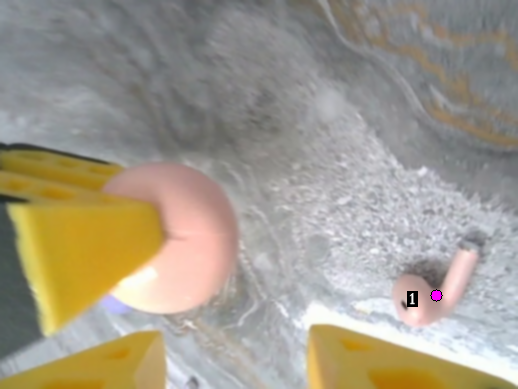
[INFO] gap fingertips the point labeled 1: 0.074 m.
